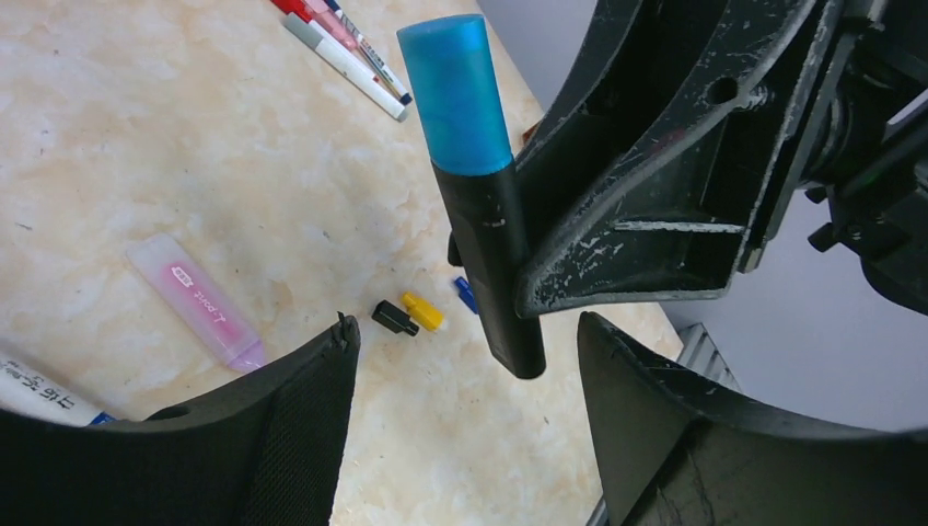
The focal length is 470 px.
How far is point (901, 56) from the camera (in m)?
0.167
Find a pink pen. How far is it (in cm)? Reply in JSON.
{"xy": [195, 296], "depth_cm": 25.3}
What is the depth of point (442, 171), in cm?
11.7
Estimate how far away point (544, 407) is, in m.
0.408
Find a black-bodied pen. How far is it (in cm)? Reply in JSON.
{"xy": [445, 43], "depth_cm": 9.9}
